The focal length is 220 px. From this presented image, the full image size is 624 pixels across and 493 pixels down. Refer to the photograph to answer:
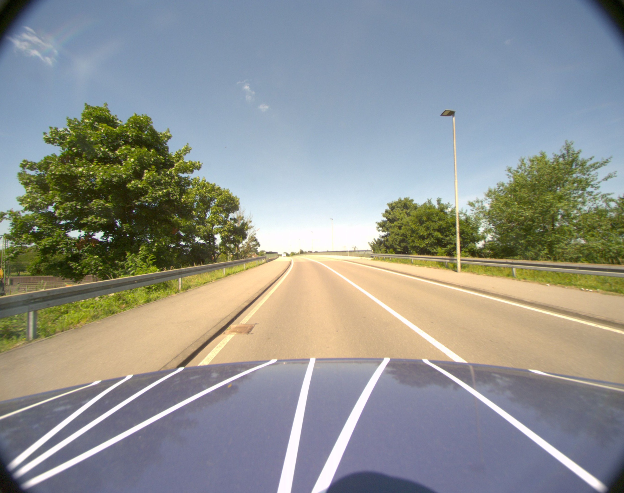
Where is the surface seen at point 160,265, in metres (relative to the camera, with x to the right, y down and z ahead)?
(-8.71, 0.94, 12.48)

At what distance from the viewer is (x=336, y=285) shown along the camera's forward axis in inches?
378

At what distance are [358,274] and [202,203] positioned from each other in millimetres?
15394

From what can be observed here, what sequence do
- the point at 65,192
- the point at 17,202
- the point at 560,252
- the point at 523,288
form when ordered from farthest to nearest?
1. the point at 560,252
2. the point at 65,192
3. the point at 17,202
4. the point at 523,288

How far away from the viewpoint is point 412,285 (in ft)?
29.3

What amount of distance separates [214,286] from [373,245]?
24.4 meters

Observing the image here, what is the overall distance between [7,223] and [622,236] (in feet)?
87.7

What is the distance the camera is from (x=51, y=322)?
4507mm

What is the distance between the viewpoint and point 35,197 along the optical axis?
1006cm

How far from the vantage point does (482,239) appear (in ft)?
61.0

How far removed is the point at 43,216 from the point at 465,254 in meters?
25.1

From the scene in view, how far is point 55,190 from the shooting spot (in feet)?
30.6

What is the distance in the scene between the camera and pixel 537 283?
798cm

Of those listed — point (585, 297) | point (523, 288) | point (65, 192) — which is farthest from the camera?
point (65, 192)

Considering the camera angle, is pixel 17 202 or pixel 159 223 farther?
pixel 159 223

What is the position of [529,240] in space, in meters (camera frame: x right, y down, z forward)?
(9.32, -0.35, 9.43)

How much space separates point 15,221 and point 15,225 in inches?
8.9

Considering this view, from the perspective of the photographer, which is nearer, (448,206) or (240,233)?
(448,206)

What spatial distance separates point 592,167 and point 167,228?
21.2 m

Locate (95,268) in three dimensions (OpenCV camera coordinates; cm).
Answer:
(-989, 88, 997)

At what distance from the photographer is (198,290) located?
815cm

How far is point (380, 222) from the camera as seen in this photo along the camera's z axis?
91.7ft

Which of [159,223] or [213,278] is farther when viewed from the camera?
[159,223]
